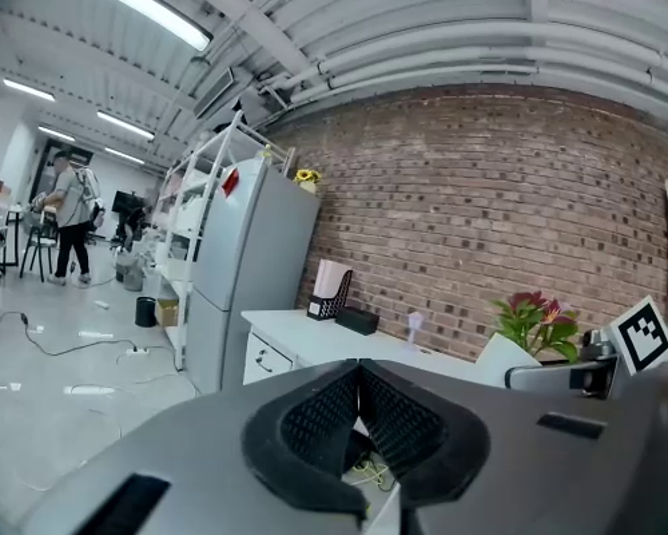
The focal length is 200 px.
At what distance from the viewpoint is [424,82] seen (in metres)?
1.12

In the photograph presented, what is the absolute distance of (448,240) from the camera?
977 mm

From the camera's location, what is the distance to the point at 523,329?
174mm

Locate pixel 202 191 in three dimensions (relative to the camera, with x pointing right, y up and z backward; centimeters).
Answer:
(-126.7, 70.0, -169.3)

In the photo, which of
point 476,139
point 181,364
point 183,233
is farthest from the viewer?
point 183,233

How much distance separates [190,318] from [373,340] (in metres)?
1.24

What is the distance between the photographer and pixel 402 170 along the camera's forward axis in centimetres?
117.2

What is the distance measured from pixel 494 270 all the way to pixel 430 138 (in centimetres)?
92.8

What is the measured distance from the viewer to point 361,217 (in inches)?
51.52

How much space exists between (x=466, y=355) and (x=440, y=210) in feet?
2.62

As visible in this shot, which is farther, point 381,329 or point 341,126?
point 341,126

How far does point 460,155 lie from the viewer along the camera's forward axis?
96.7 centimetres

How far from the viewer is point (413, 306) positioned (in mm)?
1046

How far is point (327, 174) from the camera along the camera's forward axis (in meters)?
1.54

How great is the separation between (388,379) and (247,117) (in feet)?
9.93

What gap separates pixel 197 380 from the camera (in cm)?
117.1

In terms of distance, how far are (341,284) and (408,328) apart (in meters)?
0.46

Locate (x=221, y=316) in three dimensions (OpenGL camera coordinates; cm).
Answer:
(-60.7, -26.4, -101.3)

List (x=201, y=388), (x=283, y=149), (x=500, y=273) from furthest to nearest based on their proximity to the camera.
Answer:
1. (x=283, y=149)
2. (x=201, y=388)
3. (x=500, y=273)

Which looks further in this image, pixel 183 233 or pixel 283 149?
pixel 283 149

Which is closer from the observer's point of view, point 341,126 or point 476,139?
point 476,139

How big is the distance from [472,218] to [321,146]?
1.41 m

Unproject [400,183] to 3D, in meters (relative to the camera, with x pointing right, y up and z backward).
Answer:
(0.415, 0.534, -1.173)
